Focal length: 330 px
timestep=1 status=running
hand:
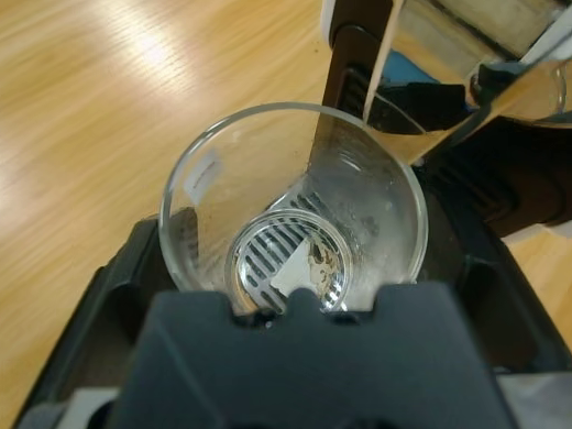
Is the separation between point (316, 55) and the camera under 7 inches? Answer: No
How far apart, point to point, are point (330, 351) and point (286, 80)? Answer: 9.3 inches
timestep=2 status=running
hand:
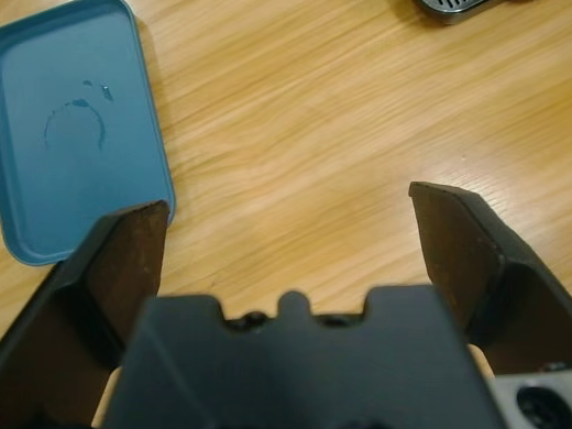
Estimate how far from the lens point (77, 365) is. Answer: 2.9 inches
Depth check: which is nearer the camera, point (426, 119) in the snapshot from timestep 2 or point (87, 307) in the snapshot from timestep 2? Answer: Point (87, 307) in the snapshot from timestep 2
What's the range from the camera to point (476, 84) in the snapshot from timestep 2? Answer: 11.3 inches
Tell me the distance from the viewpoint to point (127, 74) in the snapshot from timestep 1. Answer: 9.5 inches
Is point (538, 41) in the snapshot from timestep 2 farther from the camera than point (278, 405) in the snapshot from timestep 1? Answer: Yes
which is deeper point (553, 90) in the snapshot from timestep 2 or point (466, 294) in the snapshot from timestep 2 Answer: Point (553, 90) in the snapshot from timestep 2
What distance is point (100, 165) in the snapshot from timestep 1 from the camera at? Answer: 8.4 inches
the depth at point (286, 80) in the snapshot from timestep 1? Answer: 9.9 inches
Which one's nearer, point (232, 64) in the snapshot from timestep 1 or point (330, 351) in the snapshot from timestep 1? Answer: Point (330, 351) in the snapshot from timestep 1
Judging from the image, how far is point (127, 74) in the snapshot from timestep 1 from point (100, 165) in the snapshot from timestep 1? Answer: 3.0 inches
